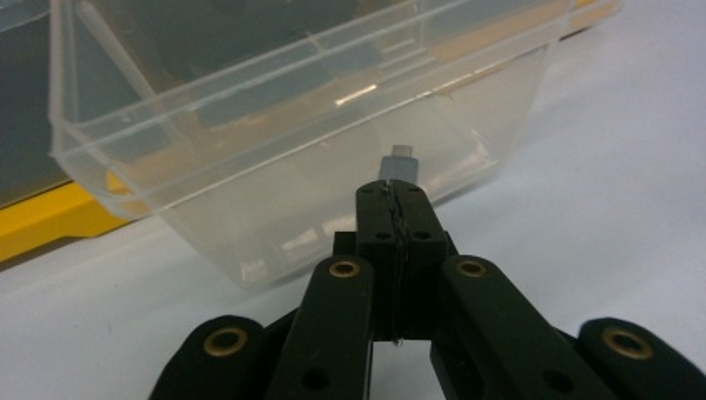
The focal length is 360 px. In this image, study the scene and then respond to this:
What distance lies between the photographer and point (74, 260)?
0.557 ft

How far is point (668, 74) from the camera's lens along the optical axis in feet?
0.628

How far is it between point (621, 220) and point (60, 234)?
0.804 ft

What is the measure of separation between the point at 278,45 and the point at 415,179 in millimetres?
87

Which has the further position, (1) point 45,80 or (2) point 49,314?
(2) point 49,314

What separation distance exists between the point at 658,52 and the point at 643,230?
124 mm

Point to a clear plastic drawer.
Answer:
(275, 159)

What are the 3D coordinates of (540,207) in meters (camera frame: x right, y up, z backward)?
(0.081, -0.003, -0.156)

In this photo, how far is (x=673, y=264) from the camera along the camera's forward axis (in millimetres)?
135

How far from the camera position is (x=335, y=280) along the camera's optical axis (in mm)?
70

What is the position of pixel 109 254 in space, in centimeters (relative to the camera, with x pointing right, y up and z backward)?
(-11.5, -2.5, -17.0)

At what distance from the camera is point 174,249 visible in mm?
167

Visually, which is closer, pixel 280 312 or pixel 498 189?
pixel 280 312

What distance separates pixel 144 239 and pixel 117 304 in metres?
0.032

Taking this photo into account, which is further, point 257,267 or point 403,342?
point 257,267

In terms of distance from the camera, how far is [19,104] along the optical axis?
5.13 inches

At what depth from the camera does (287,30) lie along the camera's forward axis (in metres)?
0.154

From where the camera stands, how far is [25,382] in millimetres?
140
